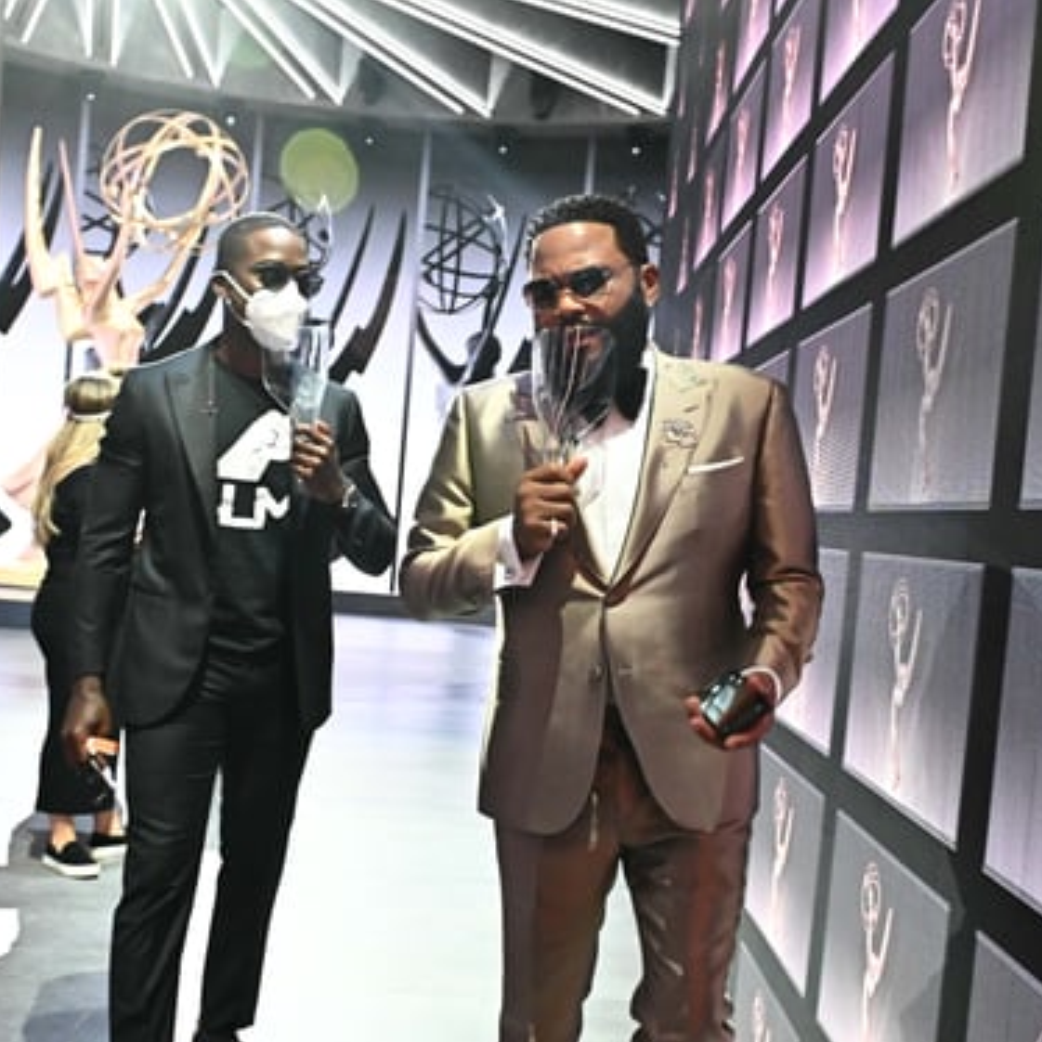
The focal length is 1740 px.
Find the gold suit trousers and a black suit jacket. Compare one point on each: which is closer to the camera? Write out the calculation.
Gold suit trousers: at (564, 979), depth: about 282.6 cm
Black suit jacket: at (176, 544), depth: about 328.4 cm
Compare the depths: 282.6 < 328.4
Answer: gold suit trousers
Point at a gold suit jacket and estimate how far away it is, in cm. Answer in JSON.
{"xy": [631, 608], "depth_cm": 266.3}
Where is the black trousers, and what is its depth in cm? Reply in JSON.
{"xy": [174, 865], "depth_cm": 328.4}
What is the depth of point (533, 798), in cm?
270.3
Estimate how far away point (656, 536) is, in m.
2.673
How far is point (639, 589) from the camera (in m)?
2.667
